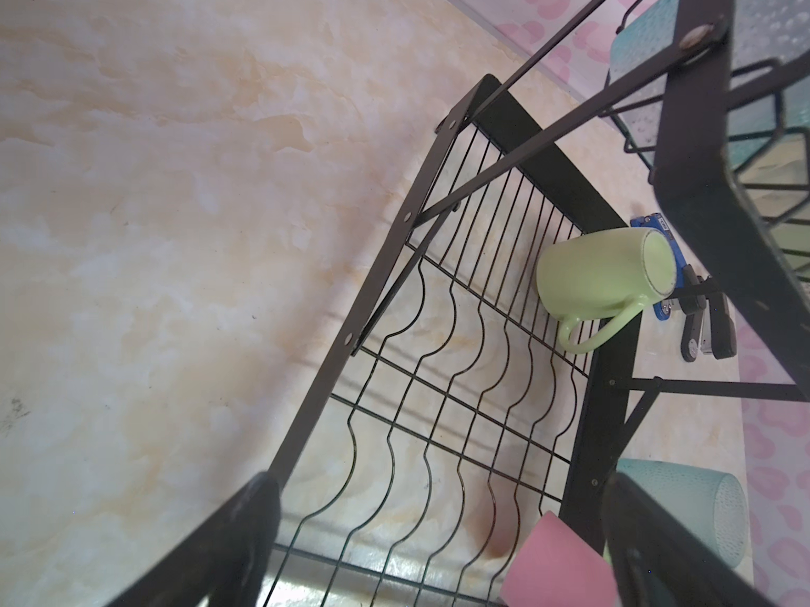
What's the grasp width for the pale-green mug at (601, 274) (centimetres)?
approximately 8.4 cm
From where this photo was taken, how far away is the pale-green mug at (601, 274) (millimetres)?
approximately 315 mm
